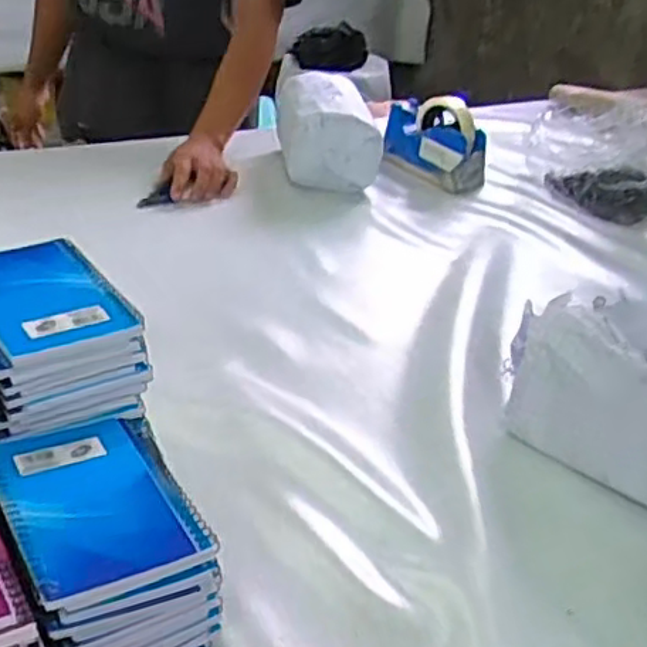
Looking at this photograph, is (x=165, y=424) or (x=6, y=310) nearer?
(x=6, y=310)

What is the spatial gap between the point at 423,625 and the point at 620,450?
0.741 feet

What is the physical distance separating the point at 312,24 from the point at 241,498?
93.79 inches

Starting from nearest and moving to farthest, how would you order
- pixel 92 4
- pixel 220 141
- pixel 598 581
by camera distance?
pixel 598 581 < pixel 220 141 < pixel 92 4

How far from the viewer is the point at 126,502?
47.5cm

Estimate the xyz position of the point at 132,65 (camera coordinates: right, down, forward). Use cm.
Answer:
(-32.6, -44.0, 143.6)

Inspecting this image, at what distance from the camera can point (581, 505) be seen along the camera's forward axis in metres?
0.653

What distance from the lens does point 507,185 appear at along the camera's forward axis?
4.431 feet

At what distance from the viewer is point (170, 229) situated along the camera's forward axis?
1.069m

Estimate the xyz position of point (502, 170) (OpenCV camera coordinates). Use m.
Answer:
(0.294, -0.250, 1.351)

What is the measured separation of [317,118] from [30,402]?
2.333 ft

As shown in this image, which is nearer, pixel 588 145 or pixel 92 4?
pixel 588 145

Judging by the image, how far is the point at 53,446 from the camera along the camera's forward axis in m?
0.512

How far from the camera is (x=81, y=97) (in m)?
1.509

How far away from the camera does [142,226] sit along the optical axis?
1073mm

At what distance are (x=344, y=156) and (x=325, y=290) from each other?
0.271 metres

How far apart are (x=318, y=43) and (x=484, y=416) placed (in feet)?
7.374

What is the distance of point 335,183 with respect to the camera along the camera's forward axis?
1.171m

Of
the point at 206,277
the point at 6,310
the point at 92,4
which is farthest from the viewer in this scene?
the point at 92,4

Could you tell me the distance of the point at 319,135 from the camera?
3.713ft

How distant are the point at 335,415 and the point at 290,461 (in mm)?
77

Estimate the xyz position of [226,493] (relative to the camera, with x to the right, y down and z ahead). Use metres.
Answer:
(-0.076, 0.133, 0.650)

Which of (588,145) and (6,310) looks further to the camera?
(588,145)
